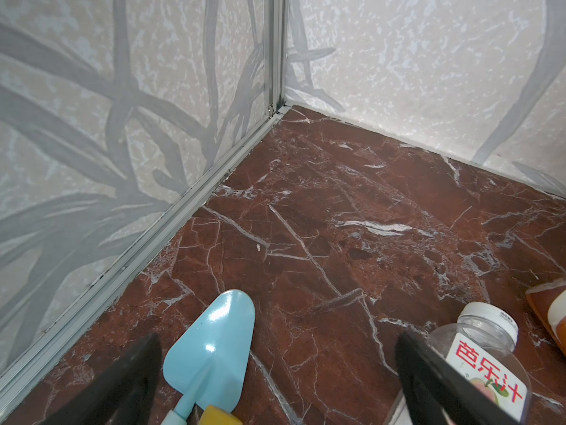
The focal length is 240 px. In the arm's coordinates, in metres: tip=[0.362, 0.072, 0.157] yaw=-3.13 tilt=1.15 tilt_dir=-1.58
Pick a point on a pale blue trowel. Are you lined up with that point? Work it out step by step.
Pale blue trowel: at (212, 345)
Spot straight below the gripper: (268, 389)
Error right in the image ~ -0.052 m
Error up in the image ~ 0.030 m
Image right, in the arm's axes = (cos(yaw), sin(yaw)) = (cos(-3.13), sin(-3.13)) = (-1.000, -0.012)
Image up, in the arm's axes = (-sin(yaw), cos(yaw)) = (0.012, -1.000)
Move = error right * image right + error up * image up = -0.052 * (-1.000, -0.012) + 0.030 * (0.012, -1.000) = (0.052, -0.029) m
New position = tip + move = (0.362, 0.072) + (0.052, -0.029) = (0.414, 0.043) m
Distance to move = sqrt(0.052**2 + (-0.029)**2) = 0.060 m
Lined up (within 0.02 m)? 0.060 >= 0.02, so no
